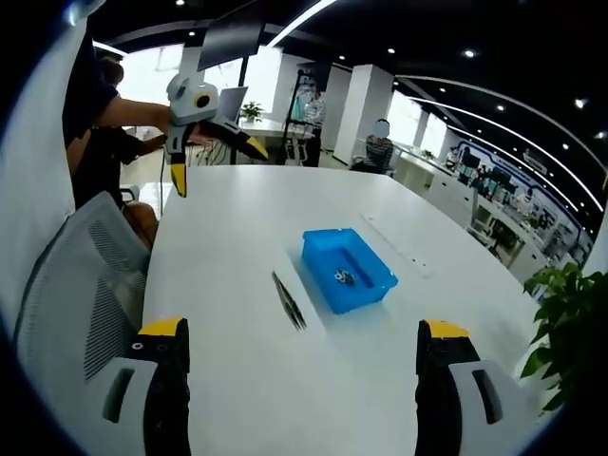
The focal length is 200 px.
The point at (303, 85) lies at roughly 65 in from the camera.
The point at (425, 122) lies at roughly 178 in from the camera.
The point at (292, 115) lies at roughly 71 in from the camera.
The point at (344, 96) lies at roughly 154 in from the camera.
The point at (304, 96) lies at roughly 67 in from the camera.
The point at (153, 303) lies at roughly 9 in from the camera.
